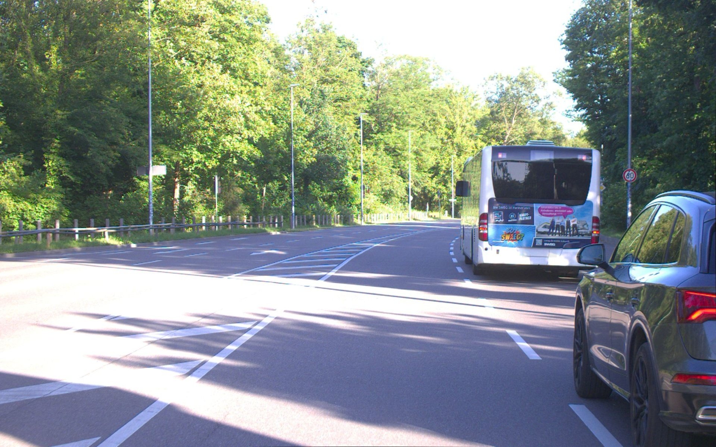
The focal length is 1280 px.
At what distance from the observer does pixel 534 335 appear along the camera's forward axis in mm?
16265

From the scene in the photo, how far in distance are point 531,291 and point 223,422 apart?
1624 centimetres

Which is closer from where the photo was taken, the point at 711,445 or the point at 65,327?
the point at 711,445

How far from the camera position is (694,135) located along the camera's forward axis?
5184 cm

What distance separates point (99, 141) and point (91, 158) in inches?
220

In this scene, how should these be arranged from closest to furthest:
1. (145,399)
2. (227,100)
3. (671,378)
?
1. (671,378)
2. (145,399)
3. (227,100)

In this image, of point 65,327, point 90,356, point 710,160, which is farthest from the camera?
point 710,160

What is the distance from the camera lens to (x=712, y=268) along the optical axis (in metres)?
7.02

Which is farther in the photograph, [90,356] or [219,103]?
[219,103]

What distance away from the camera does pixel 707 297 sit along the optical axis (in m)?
6.67

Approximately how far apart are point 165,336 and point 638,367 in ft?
25.8

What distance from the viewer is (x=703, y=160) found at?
5080cm

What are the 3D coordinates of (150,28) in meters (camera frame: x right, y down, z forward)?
(-9.31, -8.60, 57.96)

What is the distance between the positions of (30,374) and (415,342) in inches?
202

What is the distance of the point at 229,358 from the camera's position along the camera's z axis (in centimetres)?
1288

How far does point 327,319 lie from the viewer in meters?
17.8

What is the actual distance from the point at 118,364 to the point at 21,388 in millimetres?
1780

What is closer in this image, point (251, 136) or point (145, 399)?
point (145, 399)

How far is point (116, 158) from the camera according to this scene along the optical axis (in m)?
57.7

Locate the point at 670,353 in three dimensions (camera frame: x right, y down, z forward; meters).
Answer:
(1.76, 0.75, 7.15)

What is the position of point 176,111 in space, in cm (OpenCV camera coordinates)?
(-931, -557, 6654)

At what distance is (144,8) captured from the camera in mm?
58362

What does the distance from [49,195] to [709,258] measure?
4833cm
